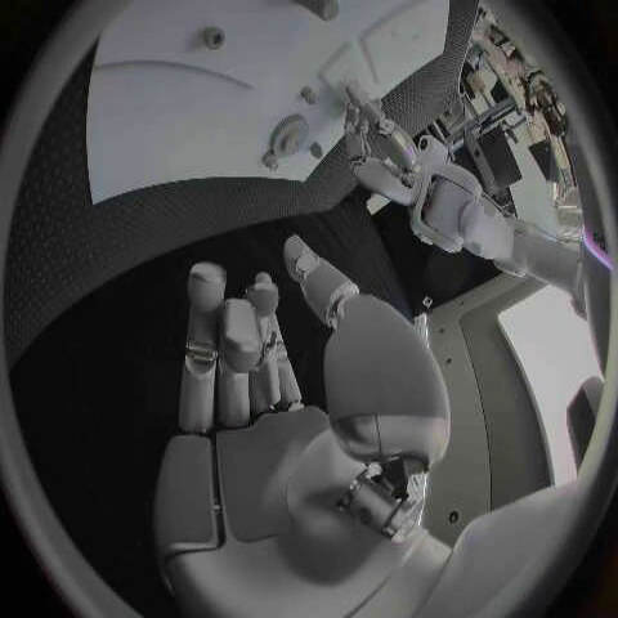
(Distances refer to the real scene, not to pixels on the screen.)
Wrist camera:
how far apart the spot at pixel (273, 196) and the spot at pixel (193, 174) Approximately 217 mm.
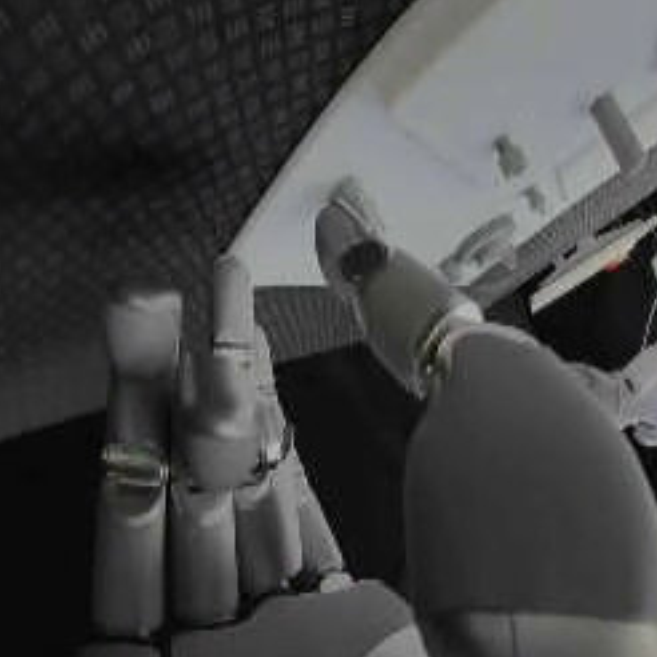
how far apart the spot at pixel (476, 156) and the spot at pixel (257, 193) Approximately 104 mm.
